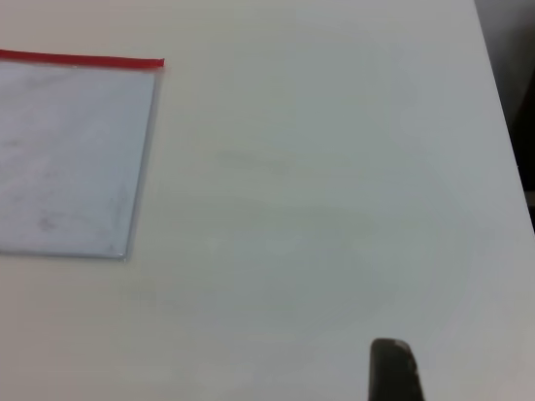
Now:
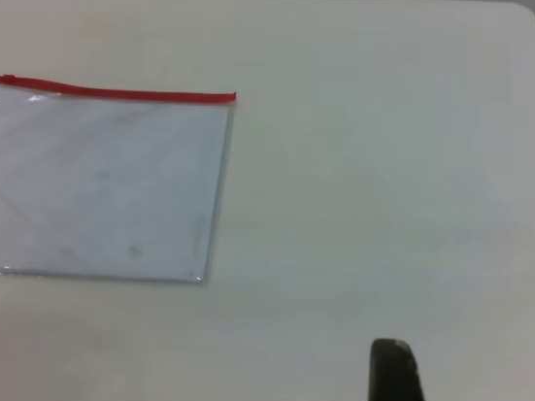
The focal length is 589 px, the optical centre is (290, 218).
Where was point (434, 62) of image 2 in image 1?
[371, 35]
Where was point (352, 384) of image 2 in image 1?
[282, 363]
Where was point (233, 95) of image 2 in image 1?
[161, 61]
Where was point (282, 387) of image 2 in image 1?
[207, 368]
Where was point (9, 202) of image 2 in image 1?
out of view
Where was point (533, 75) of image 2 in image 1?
[469, 51]
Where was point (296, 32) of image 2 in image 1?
out of view
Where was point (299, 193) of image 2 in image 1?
[230, 166]
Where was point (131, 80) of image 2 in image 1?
[48, 42]
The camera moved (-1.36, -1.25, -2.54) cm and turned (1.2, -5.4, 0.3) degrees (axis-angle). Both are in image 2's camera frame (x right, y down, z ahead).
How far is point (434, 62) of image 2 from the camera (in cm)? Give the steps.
In image 1: (371, 35)
Lens distortion: small
Without the rotation = (371, 35) rotated by (-1.2, 5.4, -0.3) degrees = (427, 45)
Parallax in y = 45 - 62 = -17 px
Pixels from centre = 45 - 218 = -173 px
Depth = (focal length * move down - pixels from centre * move ahead) / parallax = (589 * (-1.25) - (-173) * (-2.54)) / (-17) = (-736.25 - 439.42) / (-17) = -1175.67 / (-17) = 69.2 cm
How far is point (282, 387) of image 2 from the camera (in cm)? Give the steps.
In image 1: (207, 368)
Lens distortion: small
Without the rotation = (207, 368) rotated by (-1.2, 5.4, -0.3) degrees = (264, 380)
Parallax in x = 264 - 282 = -18 px
Pixels from centre = 264 - 290 = -26 px
Depth = (focal length * move right - pixels from centre * move ahead) / parallax = (589 * (-1.36) - (-26) * (-2.54)) / (-18) = (-801.04 - 66.04) / (-18) = -867.08 / (-18) = 48.2 cm
